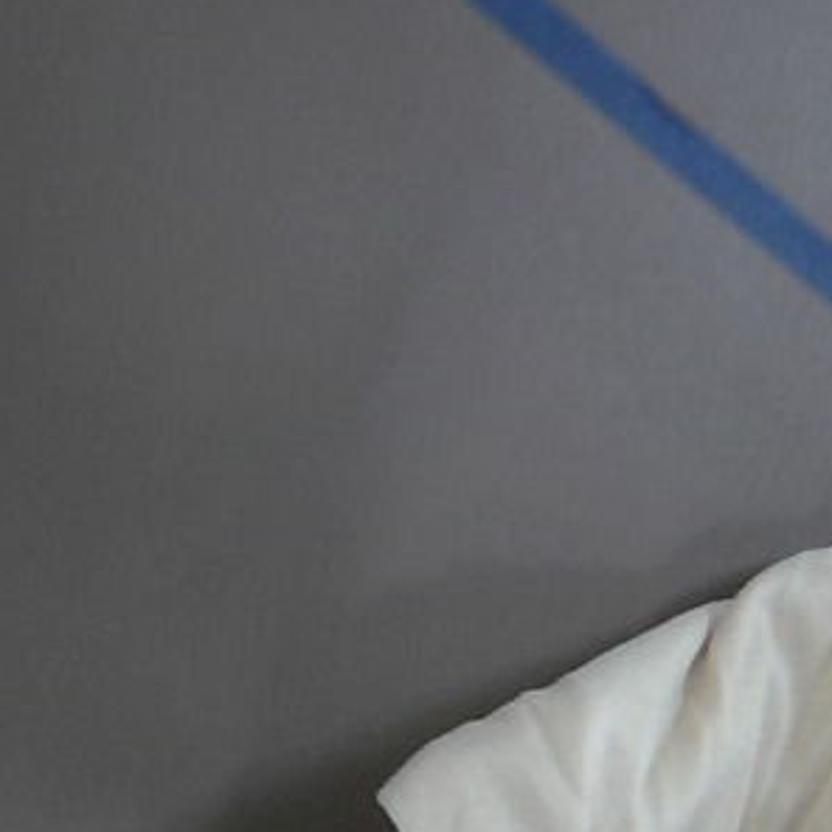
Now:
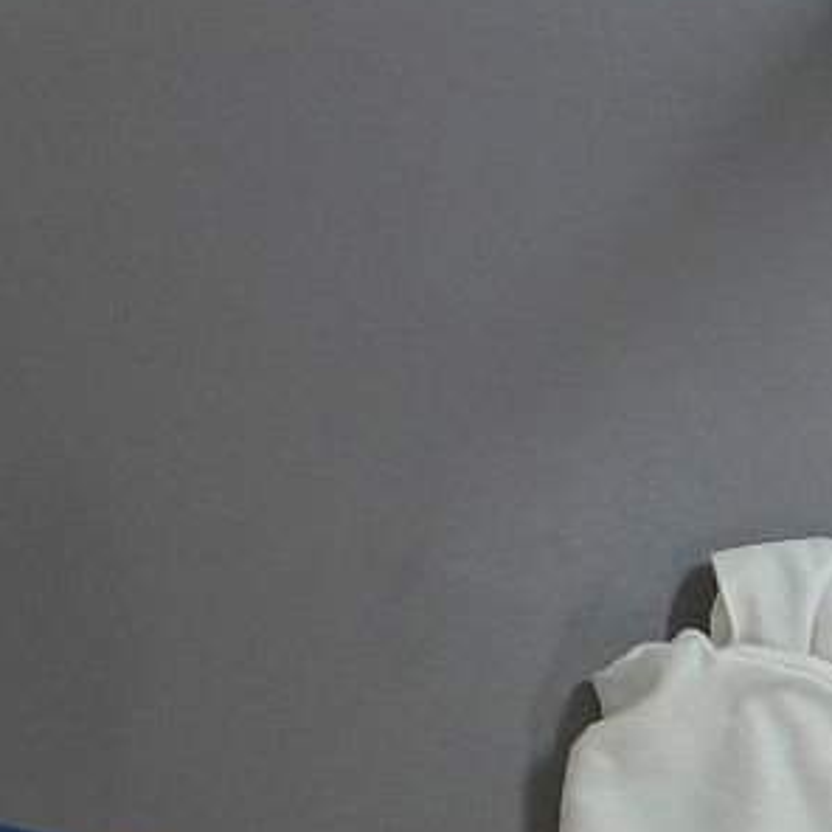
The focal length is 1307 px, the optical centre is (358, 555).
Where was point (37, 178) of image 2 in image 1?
out of view
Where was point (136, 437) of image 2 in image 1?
out of view
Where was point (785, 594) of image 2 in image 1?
out of view
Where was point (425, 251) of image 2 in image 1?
out of view
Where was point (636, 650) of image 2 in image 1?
out of view
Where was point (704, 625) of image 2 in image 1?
out of view
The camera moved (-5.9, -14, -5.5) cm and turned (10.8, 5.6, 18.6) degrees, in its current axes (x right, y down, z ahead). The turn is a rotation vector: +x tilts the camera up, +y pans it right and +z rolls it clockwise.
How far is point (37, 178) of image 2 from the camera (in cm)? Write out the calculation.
Same point in image 1: out of view, so can't triangulate
Estimated depth ≈ 32.4 cm
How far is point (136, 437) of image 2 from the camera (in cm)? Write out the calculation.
Same point in image 1: out of view, so can't triangulate
Estimated depth ≈ 31.1 cm
